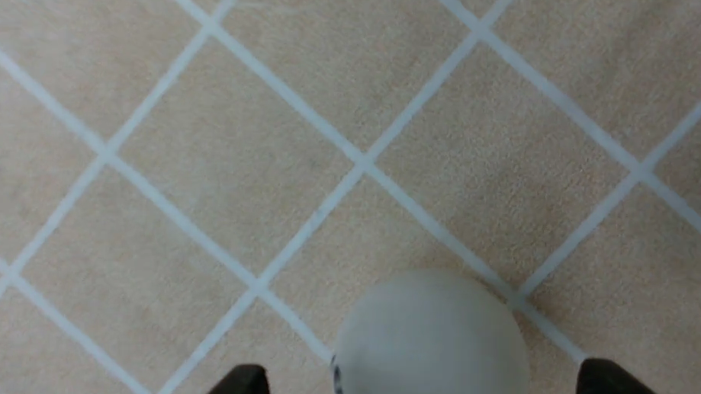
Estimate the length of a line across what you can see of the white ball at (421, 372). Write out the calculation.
Actual size: about 3.7 cm
Opposite edges: (335, 381), (527, 361)
Size in pixels = sqrt((527 - 335)^2 + (381 - 361)^2) = 193 px
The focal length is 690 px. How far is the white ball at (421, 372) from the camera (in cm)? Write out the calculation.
Depth = focal length * actual size / size in pixels = 690 * 3.7 / 193 = 13.2 cm
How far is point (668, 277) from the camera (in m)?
0.154
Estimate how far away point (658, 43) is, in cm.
14.9
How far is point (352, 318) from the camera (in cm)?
13.6
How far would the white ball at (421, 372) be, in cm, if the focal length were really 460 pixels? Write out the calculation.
Depth = focal length * actual size / size in pixels = 460 * 3.7 / 193 = 8.8 cm
